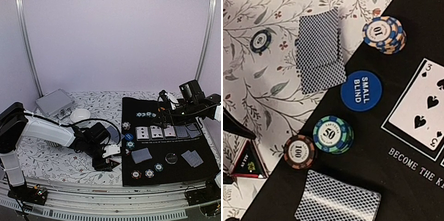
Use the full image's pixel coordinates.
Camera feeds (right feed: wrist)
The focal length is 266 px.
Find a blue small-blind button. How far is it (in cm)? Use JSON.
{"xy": [362, 89], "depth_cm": 30.7}
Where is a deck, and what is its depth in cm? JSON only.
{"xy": [338, 207], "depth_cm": 27.1}
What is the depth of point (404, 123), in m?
0.283
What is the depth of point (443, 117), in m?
0.272
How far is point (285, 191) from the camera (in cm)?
30.4
